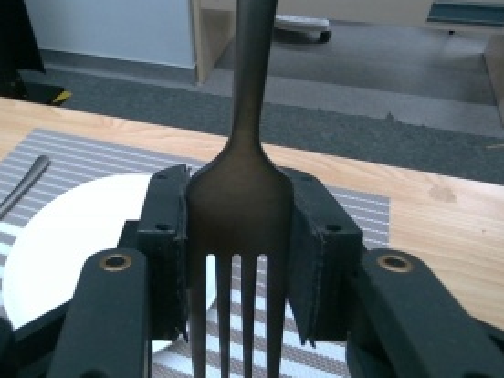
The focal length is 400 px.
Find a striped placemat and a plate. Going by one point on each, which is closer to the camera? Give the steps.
Striped placemat: pixel (88, 159), depth ≈ 48.2 cm
Plate: pixel (75, 227), depth ≈ 39.9 cm
Comparison: 39.9 < 48.2
Closer: plate
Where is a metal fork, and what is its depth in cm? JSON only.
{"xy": [238, 189], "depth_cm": 8.7}
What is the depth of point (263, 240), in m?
0.090
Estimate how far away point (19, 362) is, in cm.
6.1
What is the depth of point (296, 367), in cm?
29.5
